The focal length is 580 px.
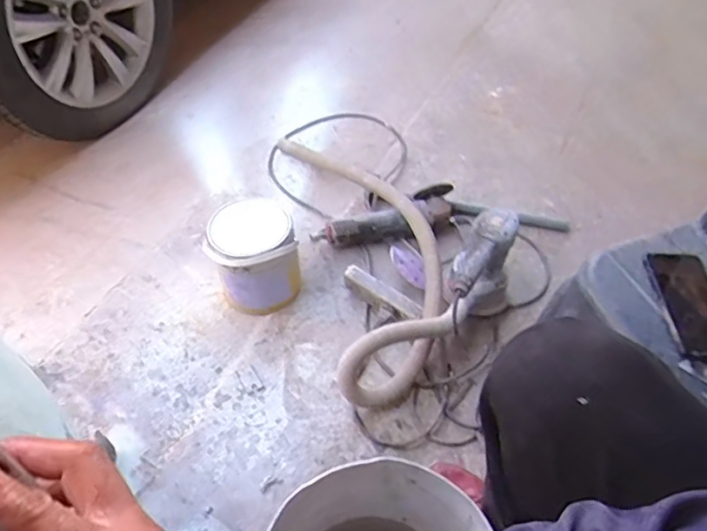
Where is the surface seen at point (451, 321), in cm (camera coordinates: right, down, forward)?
(16.5, 9.4, 97.4)

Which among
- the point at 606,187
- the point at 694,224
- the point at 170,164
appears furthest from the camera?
the point at 170,164

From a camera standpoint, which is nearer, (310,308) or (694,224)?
(694,224)

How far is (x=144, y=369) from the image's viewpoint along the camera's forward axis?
3.450 ft

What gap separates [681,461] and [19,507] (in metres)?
0.39

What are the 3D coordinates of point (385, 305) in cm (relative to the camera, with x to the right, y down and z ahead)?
(6.0, 7.6, 108.5)

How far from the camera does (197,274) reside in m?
1.21

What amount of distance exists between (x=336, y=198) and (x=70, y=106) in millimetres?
805

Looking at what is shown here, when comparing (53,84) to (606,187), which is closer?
(606,187)

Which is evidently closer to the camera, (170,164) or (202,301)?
(202,301)

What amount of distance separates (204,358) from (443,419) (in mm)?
444

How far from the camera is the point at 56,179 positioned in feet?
5.16

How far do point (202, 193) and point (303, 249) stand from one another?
0.31m

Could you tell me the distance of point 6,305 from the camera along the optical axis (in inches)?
47.30

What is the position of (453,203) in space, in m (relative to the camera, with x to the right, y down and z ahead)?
(0.221, -0.138, 1.286)

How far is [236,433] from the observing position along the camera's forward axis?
3.158 ft

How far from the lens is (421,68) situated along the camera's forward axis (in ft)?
5.97

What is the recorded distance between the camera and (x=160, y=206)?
137.6 centimetres

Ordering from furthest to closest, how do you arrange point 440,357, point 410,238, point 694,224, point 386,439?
point 410,238
point 440,357
point 386,439
point 694,224

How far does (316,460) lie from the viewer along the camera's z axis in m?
0.94

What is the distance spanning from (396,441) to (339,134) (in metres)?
0.84

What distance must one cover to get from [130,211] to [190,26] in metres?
0.83

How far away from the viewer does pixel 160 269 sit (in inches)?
47.98
